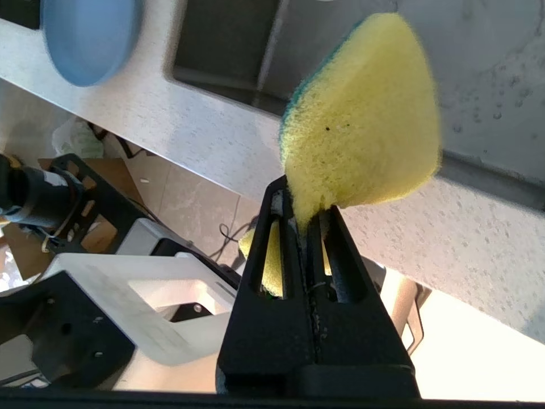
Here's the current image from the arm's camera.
Query: The spot at (122, 363) — depth in cm? Answer in a sentence.
Result: The spot at (122, 363) is at a depth of 24cm.
Query: Of the two, the spot at (210, 37) and the spot at (408, 265), which one is farther back? Answer in a sentence.
Result: Between the spot at (210, 37) and the spot at (408, 265), the one lying at greater depth is the spot at (210, 37).
Query: The spot at (130, 133) or the spot at (2, 97): which one is nearer the camera? Answer in a sentence.
Result: Depth-wise, of the spot at (130, 133) and the spot at (2, 97), the nearer is the spot at (130, 133).
Query: Need depth of the spot at (537, 247) from the camera. I need it in cm. Answer in a sentence.
Result: The spot at (537, 247) is at a depth of 31cm.
Query: how far apart the spot at (503, 155) and the spot at (537, 247)
I need it in cm. Answer in a sentence.
Result: The spot at (503, 155) and the spot at (537, 247) are 22cm apart.
Query: From the camera's point of view, is the spot at (503, 155) more than 100cm away?
Result: no
